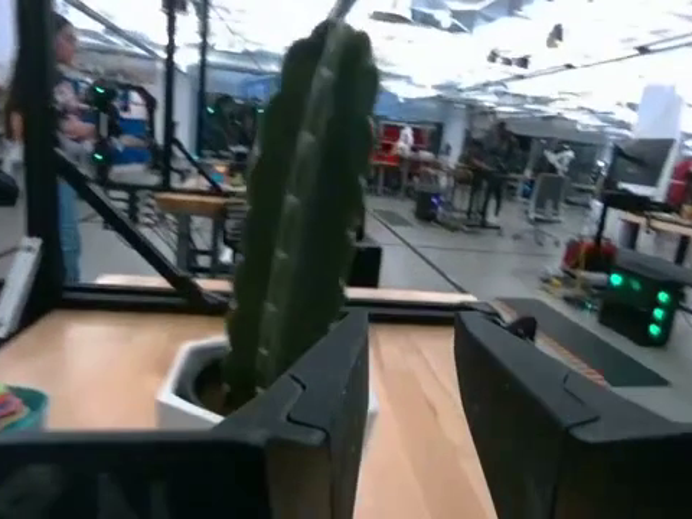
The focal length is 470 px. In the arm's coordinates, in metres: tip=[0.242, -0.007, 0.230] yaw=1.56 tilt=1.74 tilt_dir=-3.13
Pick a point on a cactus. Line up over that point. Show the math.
Cactus: at (313, 146)
Going straight down, the gripper lands: below the picture
Error right in the picture ≈ -0.046 m
Error up in the picture ≈ 0.139 m
Picture right, in the arm's axes = (cos(yaw), sin(yaw)) = (cos(1.56), sin(1.56)) = (0.011, 1.000)
Picture up, in the arm's axes = (-sin(yaw), cos(yaw)) = (-1.000, 0.011)
Move = error right · picture right + error up · picture up = -0.046 · (0.011, 1.000) + 0.139 · (-1.000, 0.011) = (-0.140, -0.044) m
New position = tip + move = (0.242, -0.007) + (-0.140, -0.044) = (0.102, -0.051) m
Distance to move = √((-0.140)² + (-0.044)²) = 0.147 m
Lined up before moving (within 0.02 m)? 0.147 ≥ 0.02, so no
